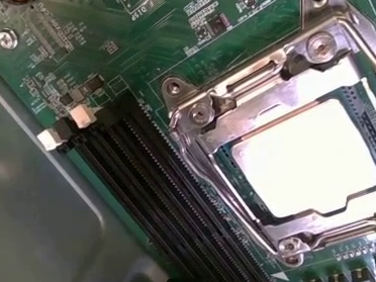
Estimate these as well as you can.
- width of the silvery square cpu at (314,159)?
(a) 2 cm
(b) 1 cm
(c) 4 cm
- c
- Looking at this photo, what's the depth of the silvery square cpu at (314,159)?
(a) 8 cm
(b) 14 cm
- b
